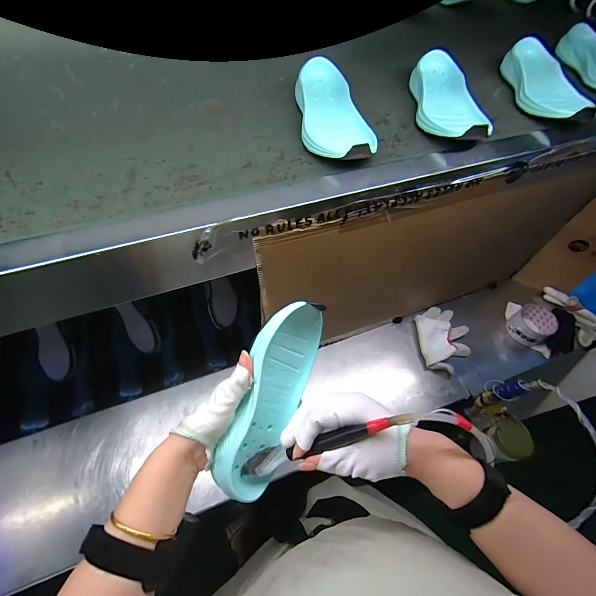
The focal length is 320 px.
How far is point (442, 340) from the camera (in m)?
0.70
